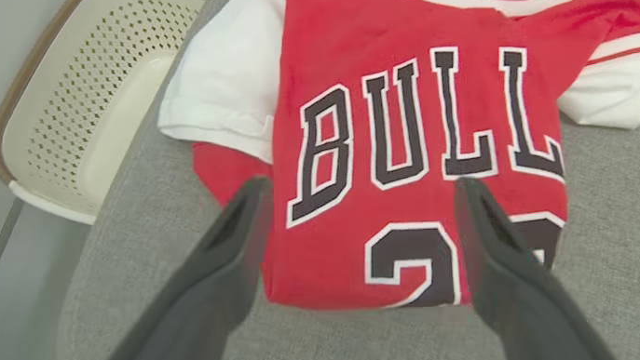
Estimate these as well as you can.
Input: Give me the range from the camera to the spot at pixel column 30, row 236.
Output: roughly 22.4 in
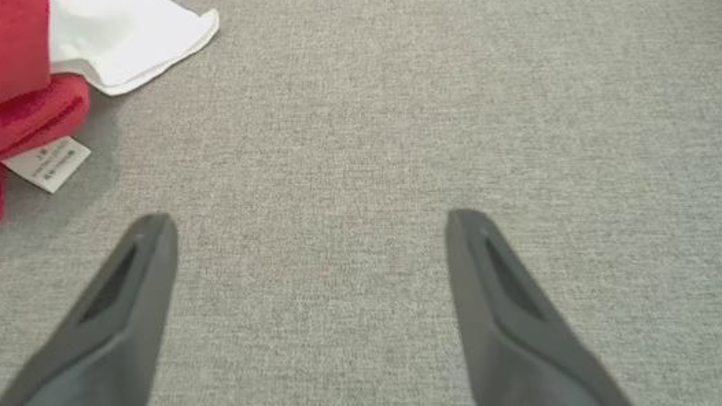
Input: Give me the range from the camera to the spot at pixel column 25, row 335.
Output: roughly 8.9 in
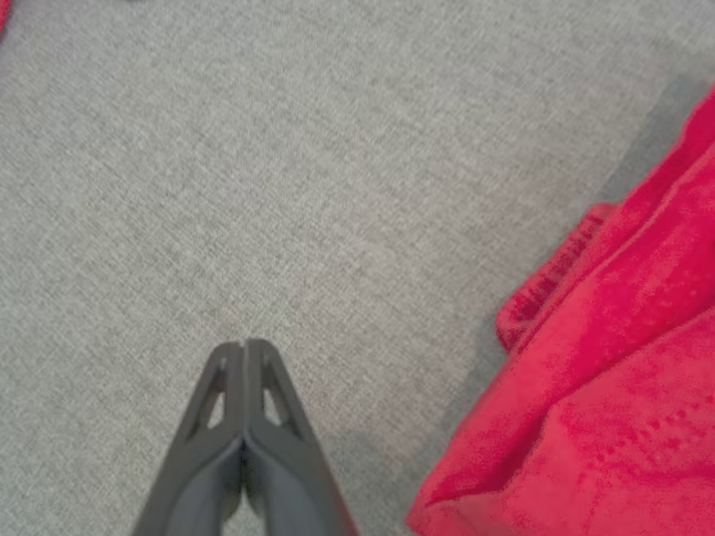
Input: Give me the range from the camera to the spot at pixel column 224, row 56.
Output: roughly 7.6 in
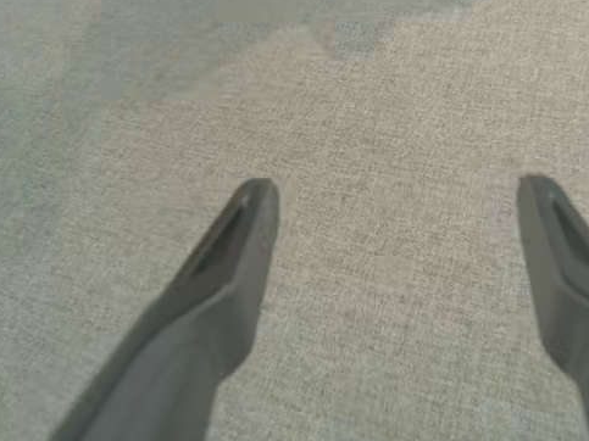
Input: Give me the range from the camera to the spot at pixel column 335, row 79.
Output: roughly 10.4 in
